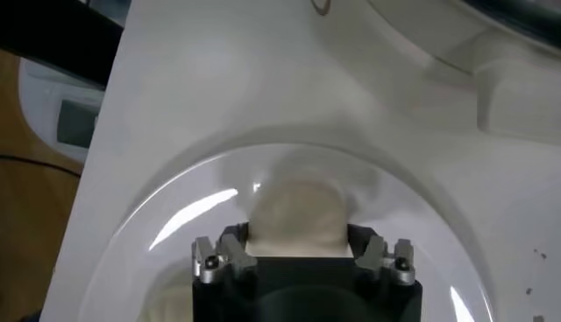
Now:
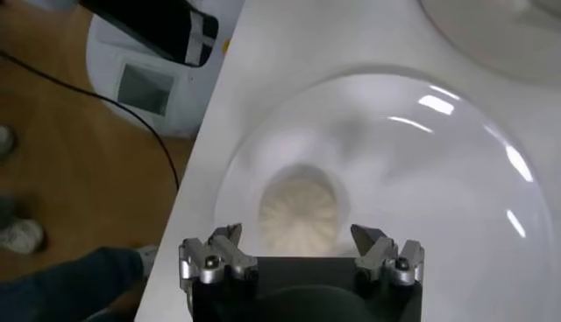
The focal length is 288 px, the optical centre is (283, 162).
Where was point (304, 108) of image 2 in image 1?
[184, 193]
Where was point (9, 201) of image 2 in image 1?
out of view
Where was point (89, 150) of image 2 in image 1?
[40, 189]
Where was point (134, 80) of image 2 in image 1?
[74, 116]
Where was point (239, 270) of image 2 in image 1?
on the gripper
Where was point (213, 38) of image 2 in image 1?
hidden
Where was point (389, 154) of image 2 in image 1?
hidden
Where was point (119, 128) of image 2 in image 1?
[71, 163]
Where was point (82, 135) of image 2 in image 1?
[31, 174]
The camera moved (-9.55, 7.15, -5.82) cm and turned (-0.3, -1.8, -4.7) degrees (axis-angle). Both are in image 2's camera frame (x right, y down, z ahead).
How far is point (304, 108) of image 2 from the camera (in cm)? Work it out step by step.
In image 1: (184, 193)
Lens distortion: small
Corrected for the turn = (184, 193) rotated by (0.3, 1.8, 4.7) degrees = (192, 183)
Disparity in x = 192 − 304 = -112 px
Pixels from centre = 192 − 283 = -91 px
Depth = (focal length × move right − pixels from centre × move ahead) / disparity = (288 × (-9.55) − (-91) × (-5.82)) / (-112) = (-2750.4 − 529.62) / (-112) = -3280.02 / (-112) = 29.3 cm
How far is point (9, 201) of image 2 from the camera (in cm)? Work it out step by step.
In image 1: out of view, so can't triangulate
Depth by eye ≈ 111.9 cm
